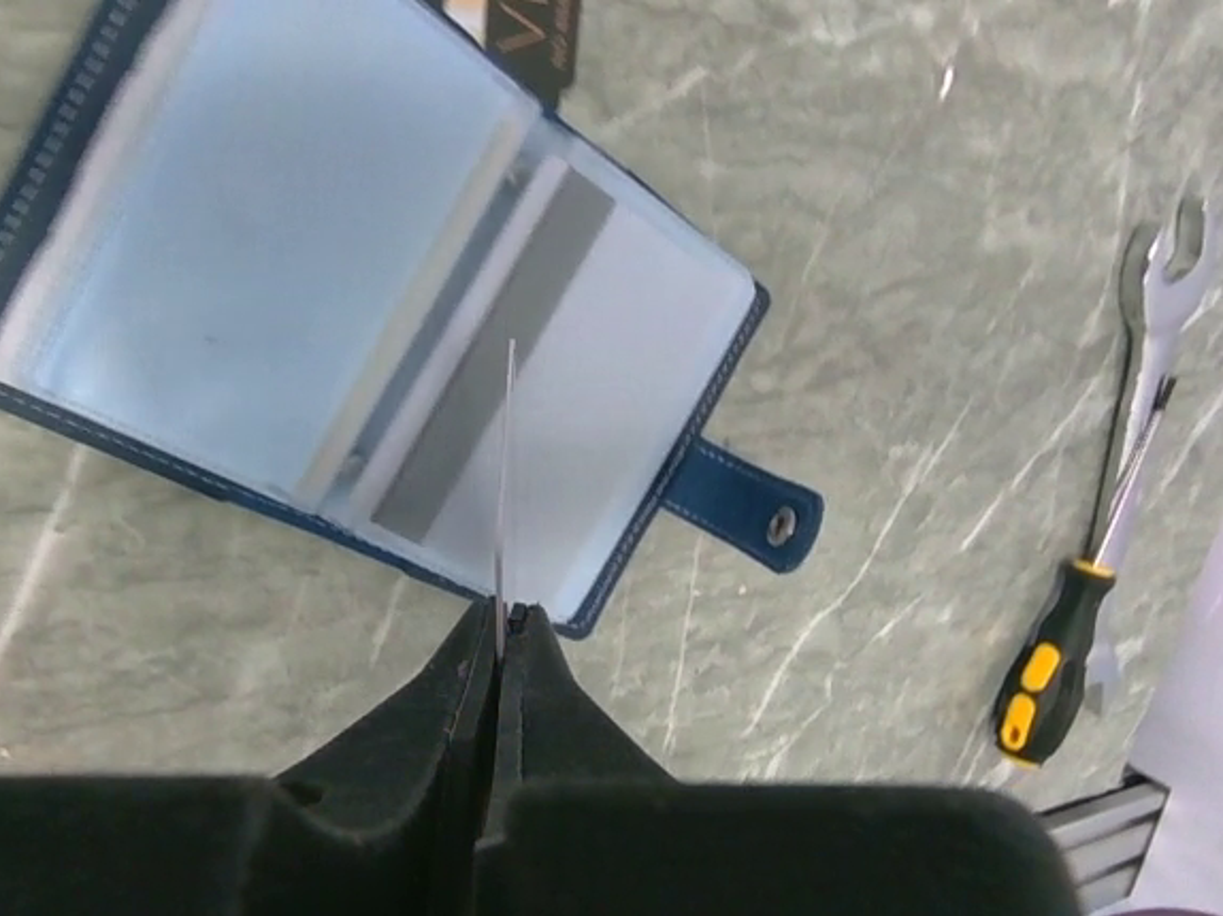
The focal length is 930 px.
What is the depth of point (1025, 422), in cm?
32.2
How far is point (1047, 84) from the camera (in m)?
0.271
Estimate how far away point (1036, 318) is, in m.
0.305
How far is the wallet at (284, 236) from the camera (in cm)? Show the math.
Physical size ≈ 15.5 cm
Edge pixels: (34, 132), (708, 413)
Size in pixels = √((708 - 34)² + (413 - 132)²) = 730 px
Distance = focal length · physical size / size in pixels = 930 · 15.5 / 730 = 19.7 cm
